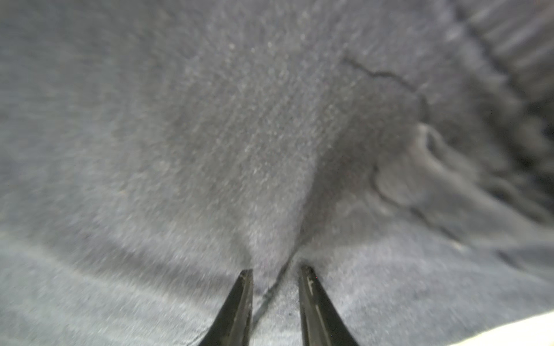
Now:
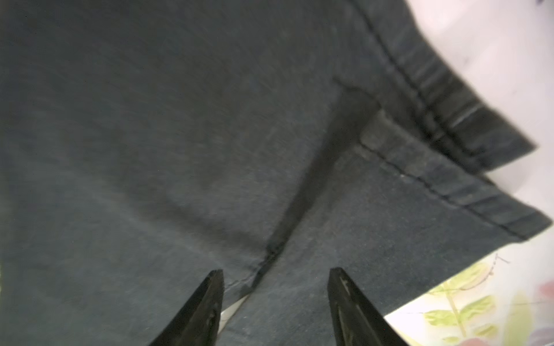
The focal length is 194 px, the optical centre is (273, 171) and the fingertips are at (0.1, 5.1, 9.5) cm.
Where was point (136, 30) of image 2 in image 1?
out of view
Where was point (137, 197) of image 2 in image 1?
[70, 248]
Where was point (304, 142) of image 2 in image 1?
[297, 164]
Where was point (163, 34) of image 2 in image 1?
out of view
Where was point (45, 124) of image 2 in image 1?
out of view
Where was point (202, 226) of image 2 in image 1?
[166, 274]
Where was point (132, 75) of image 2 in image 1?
out of view
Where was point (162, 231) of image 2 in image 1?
[113, 285]
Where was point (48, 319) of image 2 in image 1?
out of view
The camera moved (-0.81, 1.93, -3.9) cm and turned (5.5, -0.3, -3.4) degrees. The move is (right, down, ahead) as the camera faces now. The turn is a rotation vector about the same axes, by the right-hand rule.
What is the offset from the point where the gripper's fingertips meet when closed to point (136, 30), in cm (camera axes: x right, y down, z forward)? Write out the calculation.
Match in image 1: out of view, so can't triangulate
Depth by eye ~ 8.8 cm
Right of the camera ~ -6.3 cm
Down from the camera ~ -6.0 cm
Offset = (right, down, depth) - fingertips = (-6.3, -6.0, 8.8) - (0.1, 5.1, 9.5) = (-6.4, -11.1, -0.7) cm
Between the fingers? no
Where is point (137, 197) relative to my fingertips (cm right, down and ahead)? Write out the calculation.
Match in image 1: (70, 248)
Lens distortion: small
Without the rotation = (70, 248) rotated by (-5.5, 0.3, 3.4) degrees = (59, 257)
Parallax in x = 59 - 137 = -78 px
Pixels from centre = 59 - 273 = -214 px
Depth = (focal length * move right - pixels from centre * move ahead) / parallax = (194 * (-0.81) - (-214) * (-3.9)) / (-78) = (-157.14 - 834.6) / (-78) = -991.74 / (-78) = 12.7 cm
Right of the camera = (x - centre x) * depth / focal length = (137 - 273) * 12.7 / 194 = -8.9 cm
Down from the camera = (y - centre y) * depth / focal length = (197 - 171) * 12.7 / 194 = 1.7 cm
Offset = (right, down, depth) - fingertips = (-8.9, 1.7, 12.7) - (0.1, 5.1, 9.5) = (-9.0, -3.4, 3.2) cm
Between the fingers? no
